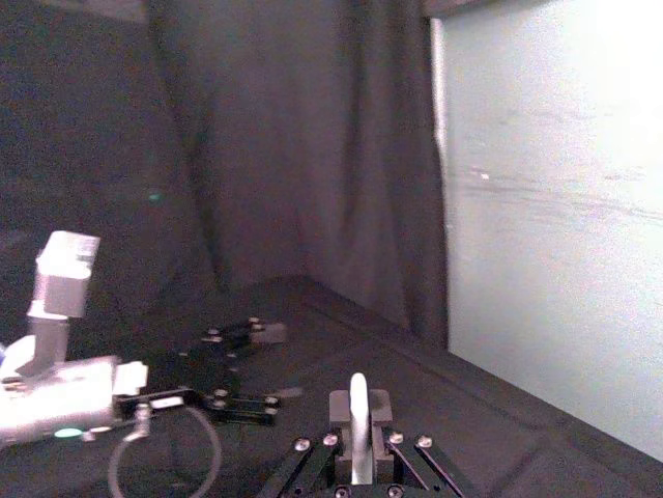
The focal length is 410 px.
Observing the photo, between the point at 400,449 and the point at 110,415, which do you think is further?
the point at 110,415

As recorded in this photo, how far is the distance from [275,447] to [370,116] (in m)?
0.619

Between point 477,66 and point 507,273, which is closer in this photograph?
point 477,66

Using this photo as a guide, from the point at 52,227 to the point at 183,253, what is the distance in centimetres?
21.3

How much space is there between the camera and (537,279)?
744 millimetres

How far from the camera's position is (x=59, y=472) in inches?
16.57

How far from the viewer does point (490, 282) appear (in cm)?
83.1

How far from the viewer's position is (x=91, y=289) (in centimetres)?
71.4

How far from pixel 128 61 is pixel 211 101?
0.139 metres

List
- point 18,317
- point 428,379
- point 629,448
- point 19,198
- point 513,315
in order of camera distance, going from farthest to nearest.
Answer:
point 513,315, point 18,317, point 19,198, point 428,379, point 629,448

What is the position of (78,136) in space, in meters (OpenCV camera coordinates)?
(-0.402, -0.180, 0.644)

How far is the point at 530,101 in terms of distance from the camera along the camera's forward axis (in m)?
0.670

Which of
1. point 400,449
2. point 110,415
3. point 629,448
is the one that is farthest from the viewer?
point 629,448

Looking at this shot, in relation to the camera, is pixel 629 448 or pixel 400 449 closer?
pixel 400 449

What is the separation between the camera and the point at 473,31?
71.9 centimetres

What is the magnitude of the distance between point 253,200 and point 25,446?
50.8 cm

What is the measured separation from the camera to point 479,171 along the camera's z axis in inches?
31.02

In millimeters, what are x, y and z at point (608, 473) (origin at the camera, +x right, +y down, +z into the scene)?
(240, 193, 350)

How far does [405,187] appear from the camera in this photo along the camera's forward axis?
2.791 ft

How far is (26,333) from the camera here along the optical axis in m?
0.691

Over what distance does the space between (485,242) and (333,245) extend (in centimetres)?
31.2

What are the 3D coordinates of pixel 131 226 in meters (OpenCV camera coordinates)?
(-0.351, -0.040, 0.713)

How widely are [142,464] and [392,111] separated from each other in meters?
0.701
